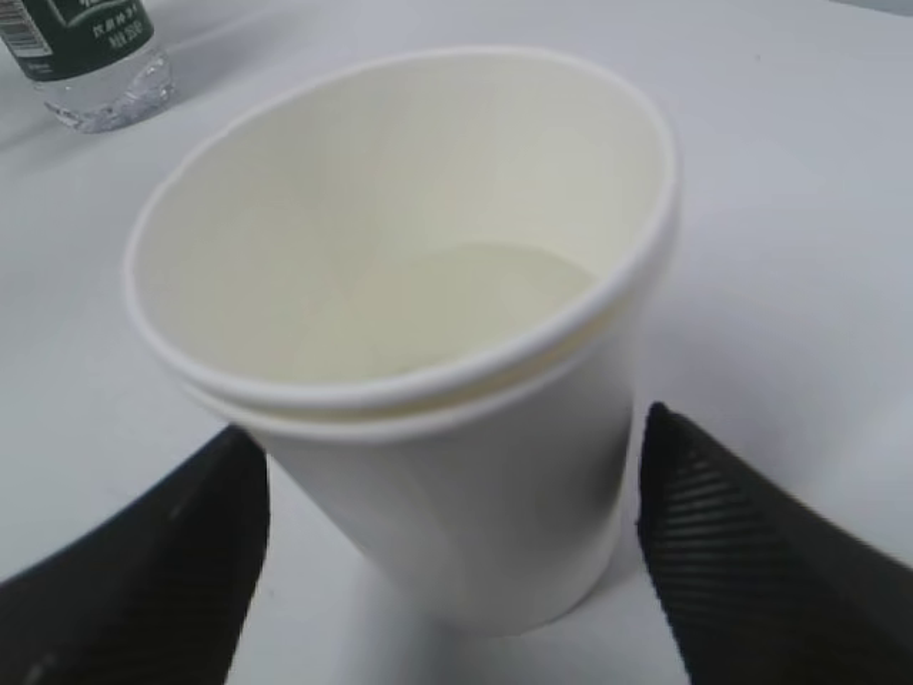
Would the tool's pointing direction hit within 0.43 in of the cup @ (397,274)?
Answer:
no
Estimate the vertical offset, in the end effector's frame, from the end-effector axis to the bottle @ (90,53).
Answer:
2 in up
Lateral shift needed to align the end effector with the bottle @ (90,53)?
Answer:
6 in to the left
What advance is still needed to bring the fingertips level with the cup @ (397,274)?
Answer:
roughly 1 in
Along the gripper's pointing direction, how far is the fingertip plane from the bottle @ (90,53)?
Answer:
roughly 9 in
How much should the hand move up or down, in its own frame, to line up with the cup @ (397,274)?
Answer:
1 in up
